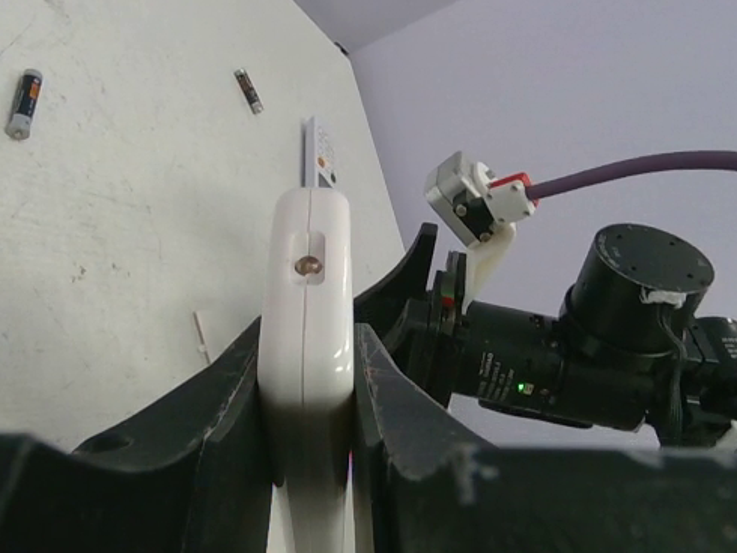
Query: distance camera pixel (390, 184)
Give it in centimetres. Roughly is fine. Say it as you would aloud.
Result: ninety-five centimetres
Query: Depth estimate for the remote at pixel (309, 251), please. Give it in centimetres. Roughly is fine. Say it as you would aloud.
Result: eleven centimetres
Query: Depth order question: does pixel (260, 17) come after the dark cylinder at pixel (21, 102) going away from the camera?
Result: yes
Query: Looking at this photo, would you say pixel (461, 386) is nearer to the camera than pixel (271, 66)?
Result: yes
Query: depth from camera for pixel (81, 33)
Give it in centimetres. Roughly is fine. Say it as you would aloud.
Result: thirty-six centimetres
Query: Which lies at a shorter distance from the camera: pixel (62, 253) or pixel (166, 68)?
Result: pixel (62, 253)
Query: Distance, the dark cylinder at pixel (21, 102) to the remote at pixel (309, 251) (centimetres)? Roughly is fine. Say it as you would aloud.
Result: twenty-five centimetres
